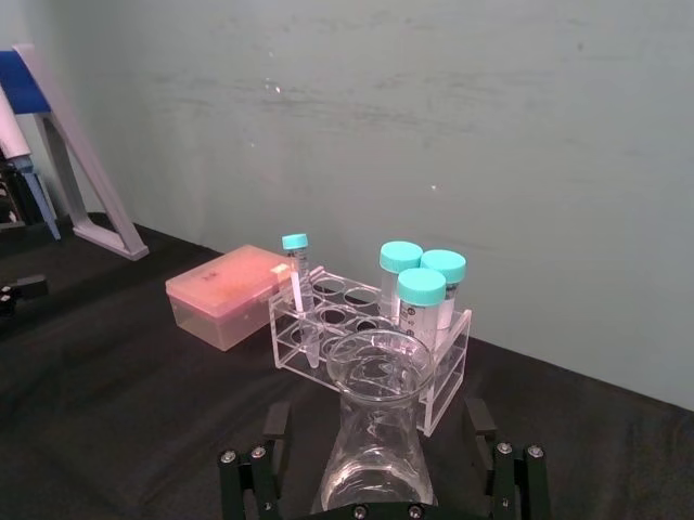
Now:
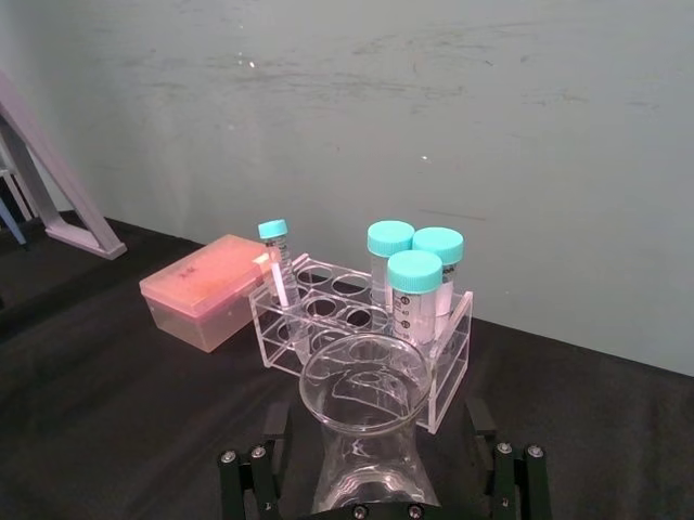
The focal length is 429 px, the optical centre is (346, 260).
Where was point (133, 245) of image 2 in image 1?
[154, 248]
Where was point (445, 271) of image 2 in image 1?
[448, 289]
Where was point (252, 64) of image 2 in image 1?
[277, 89]
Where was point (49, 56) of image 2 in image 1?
[86, 68]
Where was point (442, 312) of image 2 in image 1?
[443, 326]
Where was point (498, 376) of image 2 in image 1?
[490, 390]
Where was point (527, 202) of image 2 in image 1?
[528, 235]
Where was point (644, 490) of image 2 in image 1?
[615, 498]
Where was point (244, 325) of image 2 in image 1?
[258, 328]
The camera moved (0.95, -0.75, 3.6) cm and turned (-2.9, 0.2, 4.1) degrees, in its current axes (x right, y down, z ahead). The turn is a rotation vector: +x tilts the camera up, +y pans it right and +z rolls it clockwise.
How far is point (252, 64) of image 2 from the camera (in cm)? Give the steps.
Same point in image 1: (277, 89)
Lens distortion: small
Corrected for the turn = (277, 89) rotated by (2.9, -0.2, -4.1) degrees = (261, 69)
Parallax in x = 261 − 252 = 9 px, too small to triangulate
Depth ≈ 73.6 cm
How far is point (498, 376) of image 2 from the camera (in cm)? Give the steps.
Same point in image 1: (490, 390)
Lens distortion: small
Corrected for the turn = (490, 390) rotated by (2.9, -0.2, -4.1) degrees = (494, 356)
Parallax in y = 356 − 376 = -20 px
Pixels from centre = 356 − 260 = 96 px
Depth = (focal length × move down − pixels from centre × move ahead) ÷ parallax = (429 × (-0.75) − 96 × 3.6) ÷ (-20) = (-321.75 − 345.6) ÷ (-20) = -667.35 ÷ (-20) = 33.4 cm
